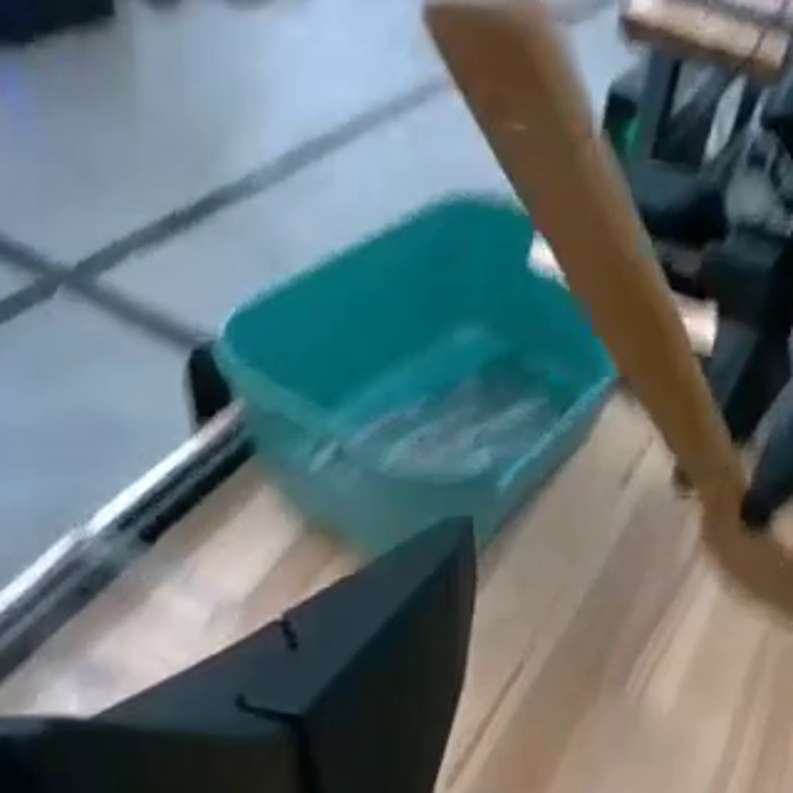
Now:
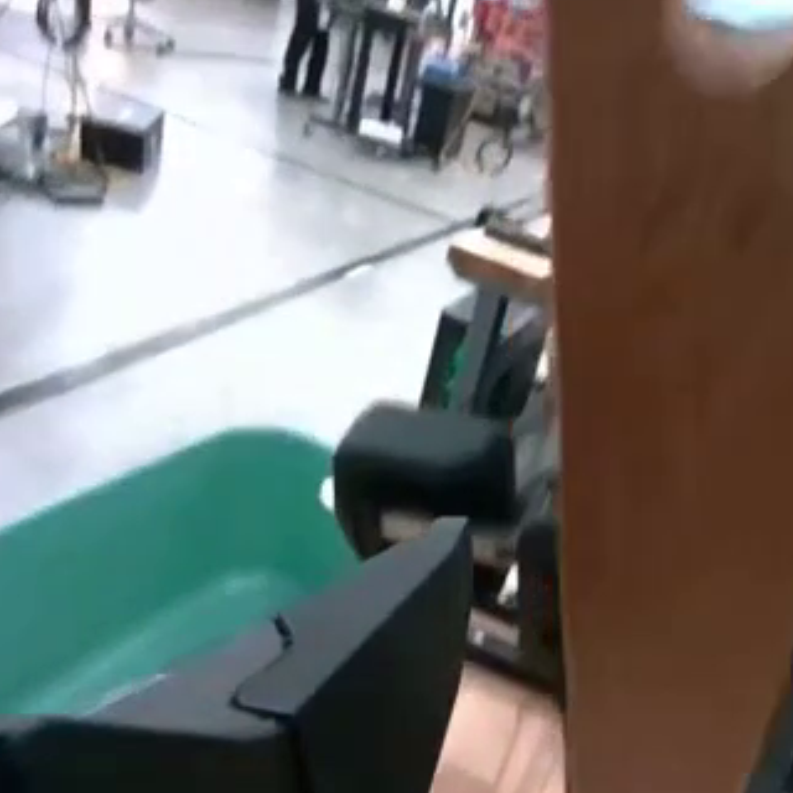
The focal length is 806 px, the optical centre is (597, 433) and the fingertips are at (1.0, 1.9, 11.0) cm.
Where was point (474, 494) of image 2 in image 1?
[687, 221]
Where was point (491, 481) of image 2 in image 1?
[701, 212]
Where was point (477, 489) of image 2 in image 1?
[689, 217]
